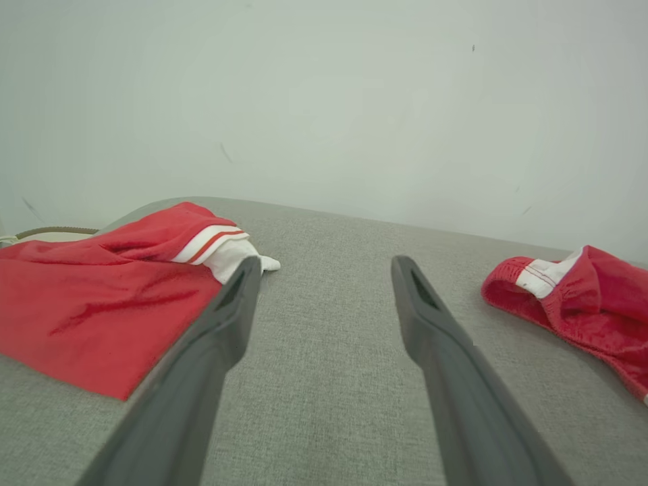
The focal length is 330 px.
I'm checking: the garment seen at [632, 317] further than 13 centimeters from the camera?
yep
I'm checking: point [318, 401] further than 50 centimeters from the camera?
nope
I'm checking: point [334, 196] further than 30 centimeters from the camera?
yep
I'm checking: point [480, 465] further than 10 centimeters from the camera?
nope
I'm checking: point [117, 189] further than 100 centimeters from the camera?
nope
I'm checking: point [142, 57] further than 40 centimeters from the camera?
yep
